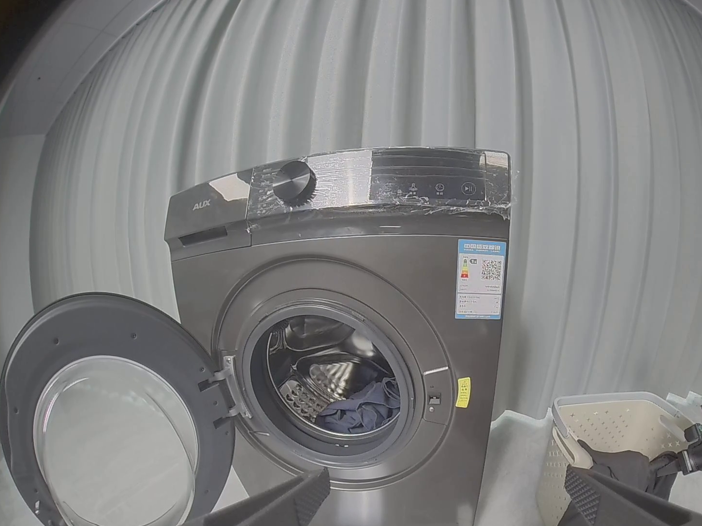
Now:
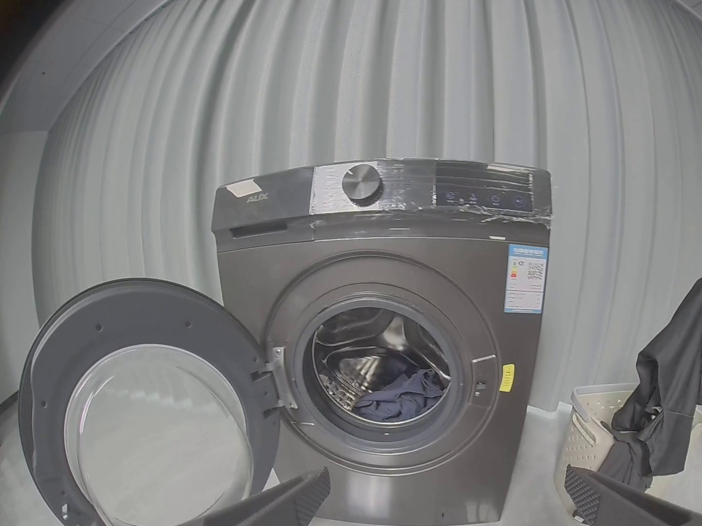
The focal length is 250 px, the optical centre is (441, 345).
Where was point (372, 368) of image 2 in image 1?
[345, 374]
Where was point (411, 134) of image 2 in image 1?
[386, 127]
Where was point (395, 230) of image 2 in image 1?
[331, 230]
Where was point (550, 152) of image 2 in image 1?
[536, 144]
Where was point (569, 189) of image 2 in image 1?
[556, 183]
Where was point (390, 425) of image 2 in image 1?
[347, 437]
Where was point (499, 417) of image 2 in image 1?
[458, 433]
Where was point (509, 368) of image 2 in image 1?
[465, 381]
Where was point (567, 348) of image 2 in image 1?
[556, 352]
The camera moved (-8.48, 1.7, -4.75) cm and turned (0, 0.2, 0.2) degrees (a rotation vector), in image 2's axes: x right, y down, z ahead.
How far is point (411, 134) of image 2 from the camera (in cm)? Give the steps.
Match in image 1: (386, 127)
Lens distortion: too large to triangulate
Depth by eye ≈ 71.1 cm
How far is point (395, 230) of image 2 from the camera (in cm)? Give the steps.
Match in image 1: (331, 230)
Lens distortion: too large to triangulate
Depth by eye ≈ 35.3 cm
